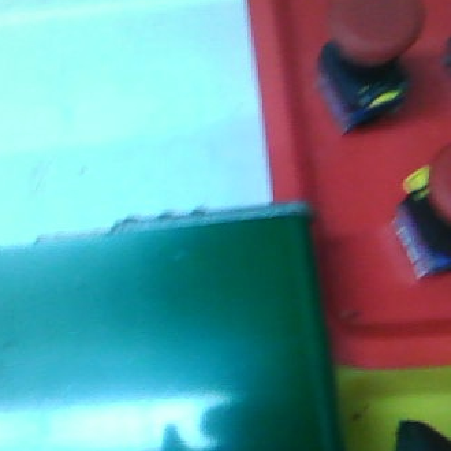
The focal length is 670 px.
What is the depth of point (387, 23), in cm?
26.9
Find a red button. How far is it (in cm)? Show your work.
Location: (377, 17)
Opposite edges: (331, 23), (421, 23)
Apparent size = 421 - 331 = 90 px
Physical size ~ 3.5 cm
Distance from the camera = focal length * physical size / apparent size = 670 * 3.5 / 90 = 26.1 cm
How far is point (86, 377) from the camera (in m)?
0.258
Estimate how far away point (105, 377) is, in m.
0.257
